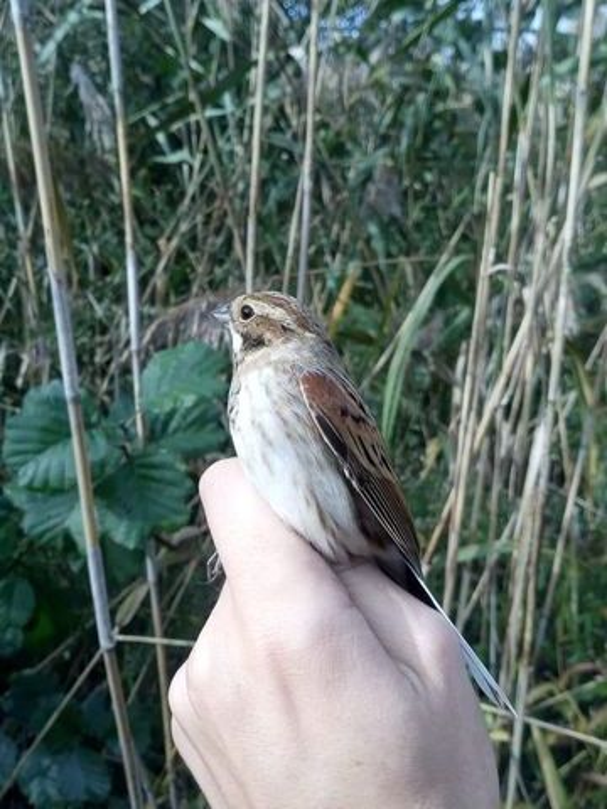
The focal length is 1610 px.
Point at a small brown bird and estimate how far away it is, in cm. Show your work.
Position in the image: (319, 447)
Endpoints: (231, 302), (511, 710)
Span in the image = √((511 − 231)² + (710 − 302)²) = 495 px
Actual span ≈ 13.5 cm
Depth = focal length × actual span ÷ span in the image = 1610 × 13.5 ÷ 495 = 43.9 cm
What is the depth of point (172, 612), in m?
0.580
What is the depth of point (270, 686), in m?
0.372
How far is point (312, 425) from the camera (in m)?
0.438
